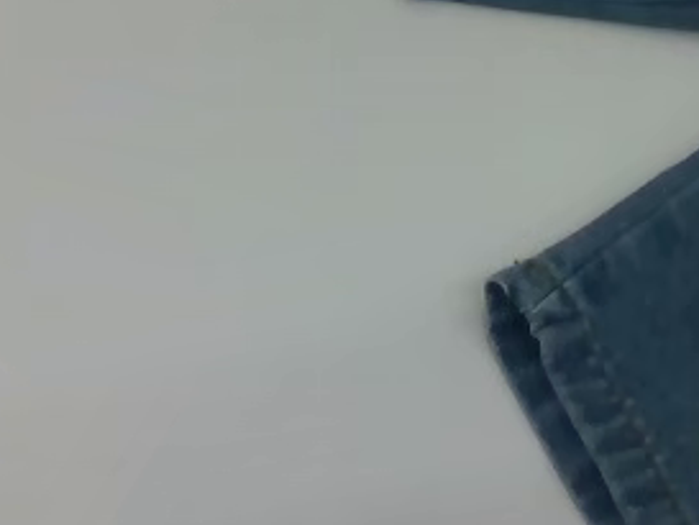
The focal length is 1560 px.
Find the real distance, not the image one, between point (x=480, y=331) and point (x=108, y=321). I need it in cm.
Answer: Approx. 12.2cm
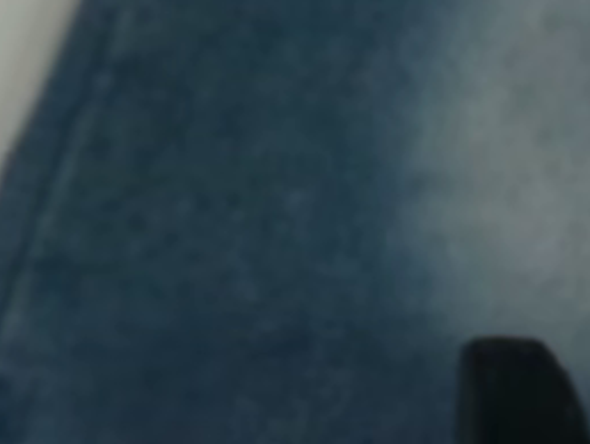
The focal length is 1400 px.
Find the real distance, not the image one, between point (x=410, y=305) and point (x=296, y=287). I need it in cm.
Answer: Approx. 2.3cm
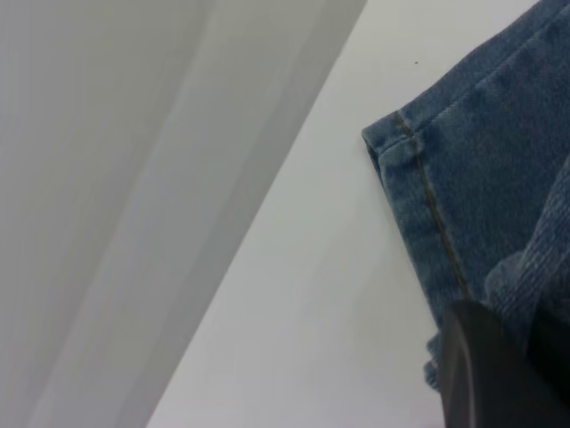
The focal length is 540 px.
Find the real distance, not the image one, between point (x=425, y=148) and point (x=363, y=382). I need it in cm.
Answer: Approx. 11.4cm
